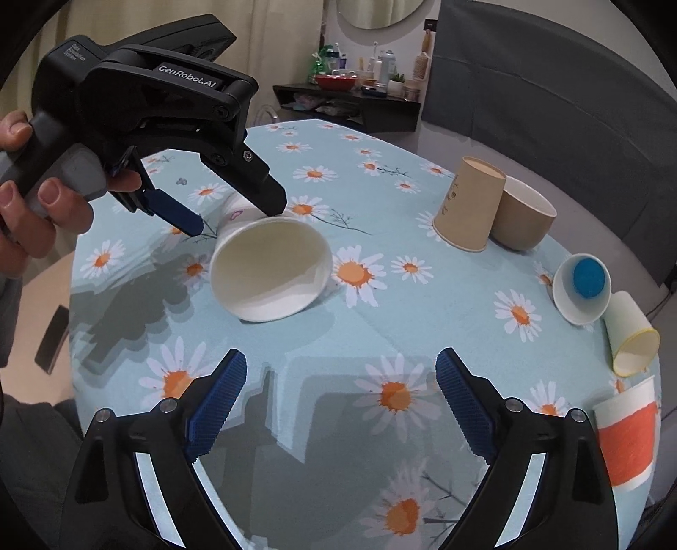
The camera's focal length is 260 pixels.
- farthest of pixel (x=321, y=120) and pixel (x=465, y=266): pixel (x=321, y=120)
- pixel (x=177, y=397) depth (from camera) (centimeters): 12.3
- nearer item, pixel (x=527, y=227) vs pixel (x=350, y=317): pixel (x=350, y=317)
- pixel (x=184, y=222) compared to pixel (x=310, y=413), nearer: pixel (x=310, y=413)
